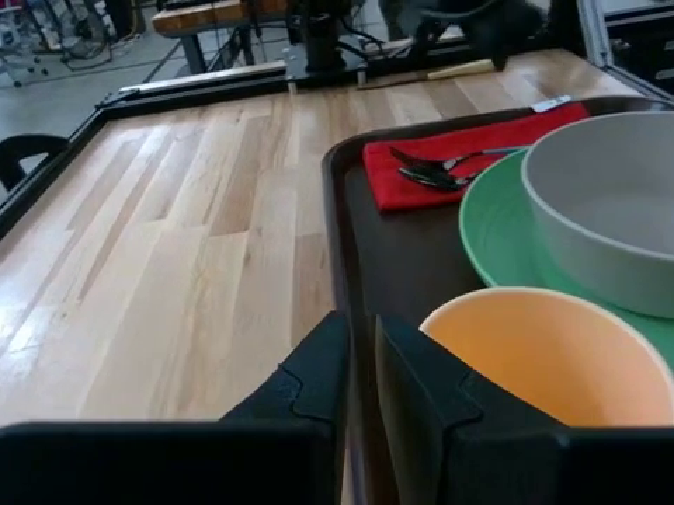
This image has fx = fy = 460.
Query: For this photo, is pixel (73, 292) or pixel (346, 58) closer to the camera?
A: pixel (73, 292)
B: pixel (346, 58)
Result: A
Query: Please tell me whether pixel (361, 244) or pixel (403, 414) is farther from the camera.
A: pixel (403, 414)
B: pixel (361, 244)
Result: B
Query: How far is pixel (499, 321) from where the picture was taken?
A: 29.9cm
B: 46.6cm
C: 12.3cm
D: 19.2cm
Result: D
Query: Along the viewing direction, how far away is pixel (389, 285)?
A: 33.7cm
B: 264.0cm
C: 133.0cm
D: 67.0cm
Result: A
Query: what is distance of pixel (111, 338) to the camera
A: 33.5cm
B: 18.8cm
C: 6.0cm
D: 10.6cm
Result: A
